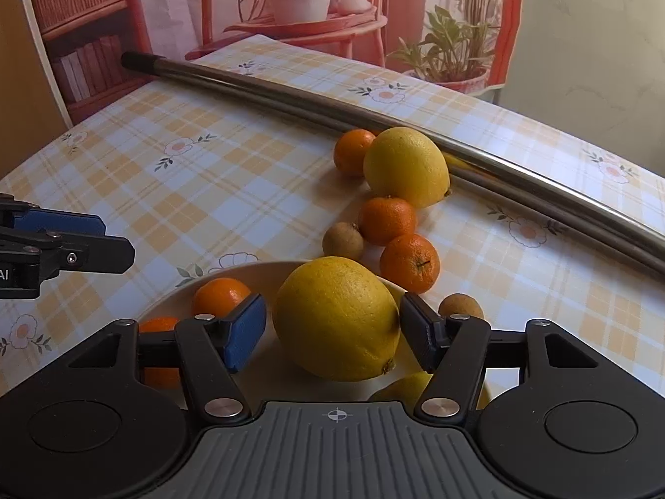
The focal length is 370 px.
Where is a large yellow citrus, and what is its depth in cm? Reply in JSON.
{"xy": [336, 318], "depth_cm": 12.1}
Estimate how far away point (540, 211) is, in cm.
25.0
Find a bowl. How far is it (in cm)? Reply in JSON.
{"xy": [237, 272], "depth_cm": 19.8}
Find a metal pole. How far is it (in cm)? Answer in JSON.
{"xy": [547, 184], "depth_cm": 24.3}
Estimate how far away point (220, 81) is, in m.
0.399
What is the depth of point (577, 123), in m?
1.094
